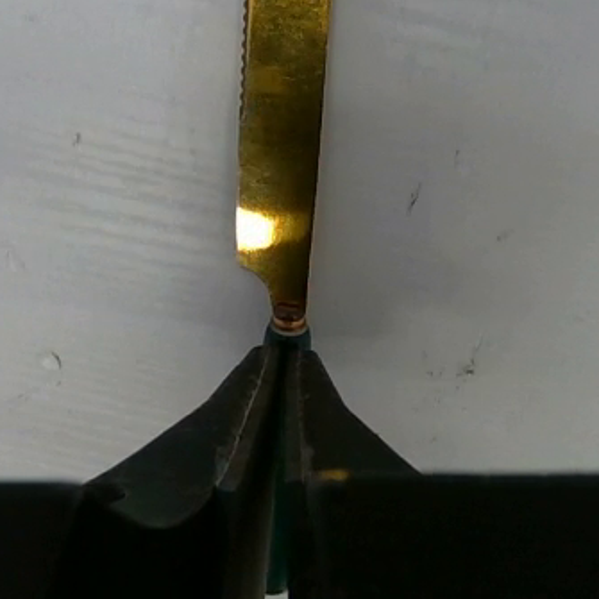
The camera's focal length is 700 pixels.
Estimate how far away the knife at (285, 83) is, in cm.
13.3
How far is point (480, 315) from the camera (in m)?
0.155
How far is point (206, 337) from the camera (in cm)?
15.7
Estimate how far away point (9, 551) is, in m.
0.032
